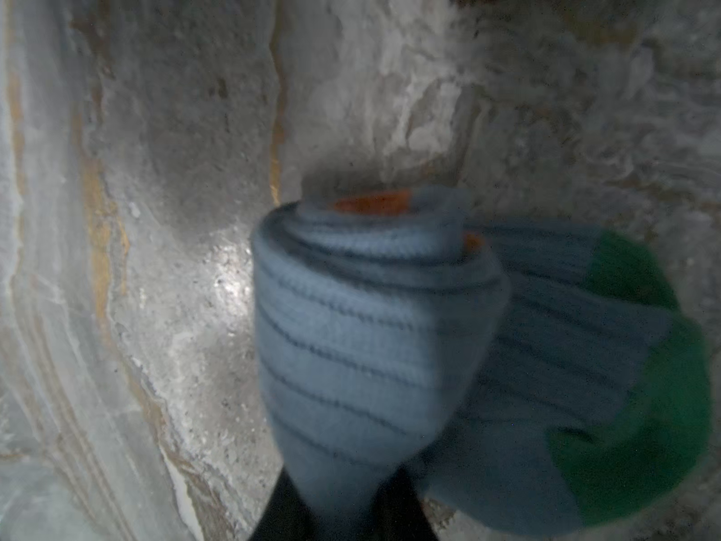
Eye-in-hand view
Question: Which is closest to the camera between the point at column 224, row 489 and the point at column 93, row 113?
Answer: The point at column 93, row 113

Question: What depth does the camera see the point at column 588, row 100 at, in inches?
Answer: 3 inches

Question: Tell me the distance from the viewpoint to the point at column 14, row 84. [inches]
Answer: 3 inches

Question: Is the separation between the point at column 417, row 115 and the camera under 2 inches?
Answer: No

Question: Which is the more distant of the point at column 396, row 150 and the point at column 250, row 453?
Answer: The point at column 250, row 453

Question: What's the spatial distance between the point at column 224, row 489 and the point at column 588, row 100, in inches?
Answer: 7 inches

